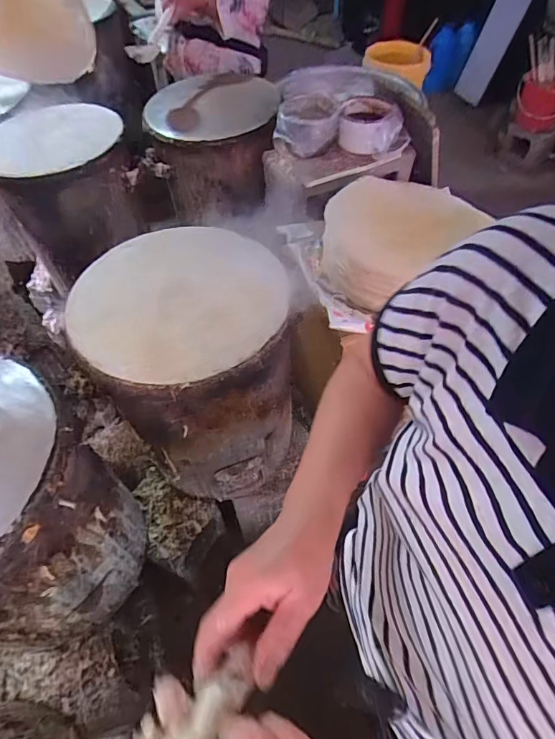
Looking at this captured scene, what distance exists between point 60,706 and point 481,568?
3.034 ft

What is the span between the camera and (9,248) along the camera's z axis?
1.547 metres

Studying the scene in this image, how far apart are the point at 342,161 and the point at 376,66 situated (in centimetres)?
86.0

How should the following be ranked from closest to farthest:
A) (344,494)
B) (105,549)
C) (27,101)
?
(344,494), (105,549), (27,101)

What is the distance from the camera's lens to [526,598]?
0.220 meters

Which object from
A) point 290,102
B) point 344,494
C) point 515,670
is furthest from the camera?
point 290,102

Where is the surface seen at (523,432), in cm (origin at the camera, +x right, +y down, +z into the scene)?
(12.1, 3.1, 21.3)

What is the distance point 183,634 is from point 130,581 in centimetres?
48.8

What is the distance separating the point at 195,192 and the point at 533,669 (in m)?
1.341

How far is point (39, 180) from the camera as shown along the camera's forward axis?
1084mm

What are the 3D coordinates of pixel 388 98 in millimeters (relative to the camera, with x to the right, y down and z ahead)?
(286, -701, 1122)

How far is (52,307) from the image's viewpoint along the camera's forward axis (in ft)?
5.176

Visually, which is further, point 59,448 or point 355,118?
point 355,118

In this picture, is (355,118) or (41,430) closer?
(41,430)

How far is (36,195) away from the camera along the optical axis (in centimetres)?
112.2

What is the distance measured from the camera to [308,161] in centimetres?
108.3

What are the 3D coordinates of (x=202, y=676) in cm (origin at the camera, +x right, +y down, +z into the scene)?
(-5.0, 20.3, 28.7)

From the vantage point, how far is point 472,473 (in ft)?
0.861

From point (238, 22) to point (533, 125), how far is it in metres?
1.641

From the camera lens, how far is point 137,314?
0.714m

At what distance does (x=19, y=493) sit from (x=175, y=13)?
1.282m

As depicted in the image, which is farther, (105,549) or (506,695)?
(105,549)

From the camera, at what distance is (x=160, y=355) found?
66.7cm
